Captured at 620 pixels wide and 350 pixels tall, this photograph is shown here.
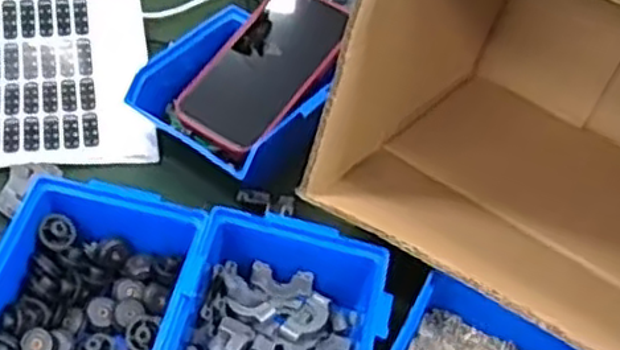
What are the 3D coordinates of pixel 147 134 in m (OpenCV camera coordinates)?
(-0.129, -0.032, 0.668)

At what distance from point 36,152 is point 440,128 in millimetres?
324

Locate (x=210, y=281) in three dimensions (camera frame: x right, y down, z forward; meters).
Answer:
(-0.065, 0.071, 0.559)

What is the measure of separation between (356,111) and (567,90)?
0.875 feet

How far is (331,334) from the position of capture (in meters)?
0.561

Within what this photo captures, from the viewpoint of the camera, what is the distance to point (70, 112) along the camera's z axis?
675 millimetres

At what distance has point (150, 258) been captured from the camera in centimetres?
56.0

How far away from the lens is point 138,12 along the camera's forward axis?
29.73 inches

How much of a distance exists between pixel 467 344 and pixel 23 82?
0.409 m

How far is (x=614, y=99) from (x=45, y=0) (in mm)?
492

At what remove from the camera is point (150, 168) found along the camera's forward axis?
25.65 inches

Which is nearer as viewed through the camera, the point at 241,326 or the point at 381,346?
the point at 381,346

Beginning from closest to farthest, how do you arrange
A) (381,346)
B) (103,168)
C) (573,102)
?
(381,346), (103,168), (573,102)

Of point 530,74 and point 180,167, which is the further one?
point 530,74

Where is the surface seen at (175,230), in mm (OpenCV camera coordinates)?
(-91, 38, 574)

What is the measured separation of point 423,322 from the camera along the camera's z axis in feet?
1.825

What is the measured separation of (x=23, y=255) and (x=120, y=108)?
0.613 ft

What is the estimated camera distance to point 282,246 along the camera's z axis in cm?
56.9

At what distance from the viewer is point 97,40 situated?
28.74 inches

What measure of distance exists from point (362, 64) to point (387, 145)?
0.145 m

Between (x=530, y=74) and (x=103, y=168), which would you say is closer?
(x=103, y=168)

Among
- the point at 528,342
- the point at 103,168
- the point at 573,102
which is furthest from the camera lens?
the point at 573,102

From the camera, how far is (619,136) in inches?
28.88
